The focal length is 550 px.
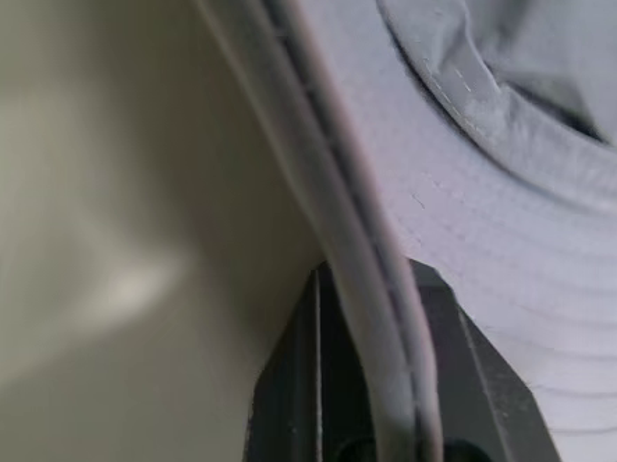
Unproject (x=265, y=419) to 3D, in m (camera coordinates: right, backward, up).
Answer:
(-0.005, -0.063, -0.022)

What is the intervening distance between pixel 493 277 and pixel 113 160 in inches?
2.96

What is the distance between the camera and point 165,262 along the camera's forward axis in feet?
0.276

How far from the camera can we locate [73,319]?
0.078 metres

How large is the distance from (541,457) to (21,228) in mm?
71

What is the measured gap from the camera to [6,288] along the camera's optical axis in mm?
74

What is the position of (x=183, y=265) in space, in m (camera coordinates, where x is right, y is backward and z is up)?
(-0.020, -0.085, -0.005)

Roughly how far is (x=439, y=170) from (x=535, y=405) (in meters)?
0.053

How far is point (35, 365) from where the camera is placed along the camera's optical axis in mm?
77

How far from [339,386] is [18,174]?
0.052 m

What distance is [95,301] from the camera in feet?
0.261

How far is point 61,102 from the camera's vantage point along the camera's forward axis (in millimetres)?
77

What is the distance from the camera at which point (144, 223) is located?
8.3 centimetres

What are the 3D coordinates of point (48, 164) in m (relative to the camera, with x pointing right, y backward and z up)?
(-0.037, -0.076, 0.009)

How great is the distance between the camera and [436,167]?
10.7cm

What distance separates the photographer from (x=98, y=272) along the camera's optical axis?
79 mm
